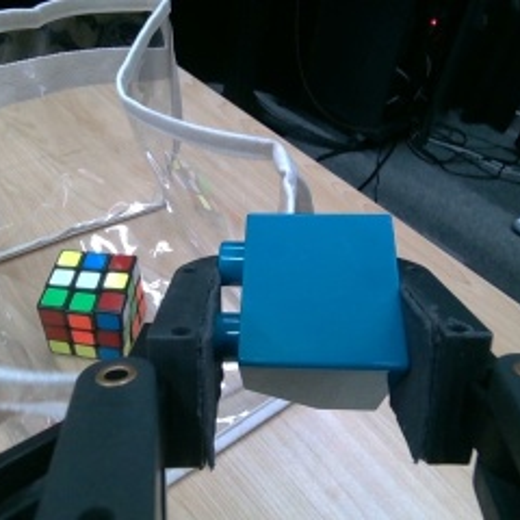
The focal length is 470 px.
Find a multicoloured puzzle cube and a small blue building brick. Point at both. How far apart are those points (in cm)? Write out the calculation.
Multicoloured puzzle cube: at (92, 302), depth ≈ 31.1 cm
Small blue building brick: at (313, 263), depth ≈ 9.4 cm
Difference in the image plane ≈ 12.4 cm
Depth difference = 31.1 - 9.4 = 21.7 cm
Total distance = √(difference in the image plane² + depth difference²) = √(12.4² + 21.7²) = 25.0 cm
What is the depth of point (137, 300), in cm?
35.5
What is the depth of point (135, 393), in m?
0.064
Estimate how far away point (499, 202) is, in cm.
172.1
